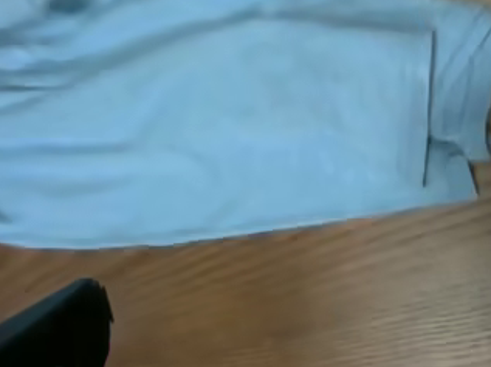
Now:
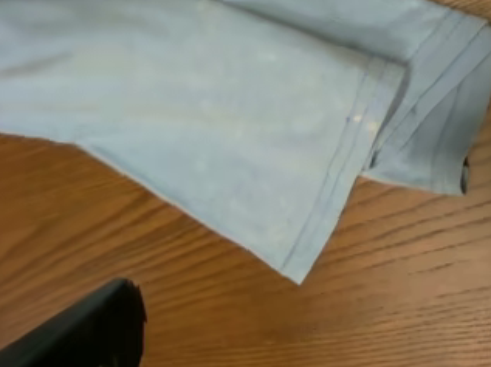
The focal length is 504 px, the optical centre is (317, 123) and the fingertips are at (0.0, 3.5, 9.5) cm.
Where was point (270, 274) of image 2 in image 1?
[274, 277]
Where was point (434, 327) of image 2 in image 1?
[416, 323]
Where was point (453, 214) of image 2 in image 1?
[431, 220]
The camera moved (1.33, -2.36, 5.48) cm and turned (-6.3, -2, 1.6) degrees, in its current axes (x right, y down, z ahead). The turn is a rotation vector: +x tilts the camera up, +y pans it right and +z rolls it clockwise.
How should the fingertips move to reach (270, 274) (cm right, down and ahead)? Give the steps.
Match in image 1: (274, 277)
Lens distortion: small
Corrected for the turn = (274, 277) rotated by (6.3, 2, -1.6) degrees = (296, 219)
Shift in y = 219 − 274 = -55 px
Pixels from centre = 219 − 123 = 96 px
Depth = (focal length × move down − pixels from centre × move ahead) / shift = (504 × (-2.36) − 96 × 5.48) / (-55) = (-1189.44 − 526.08) / (-55) = -1715.52 / (-55) = 31.2 cm
Right of the camera = (x − centre x) × depth / focal length = (270 − 317) × 31.2 / 504 = -2.9 cm
Down from the camera = (y − centre y) × depth / focal length = (274 − 123) × 31.2 / 504 = 9.3 cm
From the fingertips = (right, down, depth) − fingertips = (-2.9, 9.3, 31.2) − (0.0, 3.5, 9.5) = (-2.9, 5.8, 21.7) cm
Is that point where the fingertips would close? no
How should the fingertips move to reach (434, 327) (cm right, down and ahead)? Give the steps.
Match in image 1: (416, 323)
Lens distortion: small
Corrected for the turn = (416, 323) rotated by (6.3, 2, -1.6) degrees = (435, 260)
Shift in y = 260 − 327 = -67 px
Pixels from centre = 260 − 123 = 137 px
Depth = (focal length × move down − pixels from centre × move ahead) / shift = (504 × (-2.36) − 137 × 5.48) / (-67) = (-1189.44 − 750.76) / (-67) = -1940.2 / (-67) = 29.0 cm
Right of the camera = (x − centre x) × depth / focal length = (434 − 317) × 29.0 / 504 = 6.7 cm
Down from the camera = (y − centre y) × depth / focal length = (327 − 123) × 29.0 / 504 = 11.7 cm
From the fingertips = (right, down, depth) − fingertips = (6.7, 11.7, 29.0) − (0.0, 3.5, 9.5) = (6.7, 8.2, 19.5) cm
Is that point where the fingertips would close? no
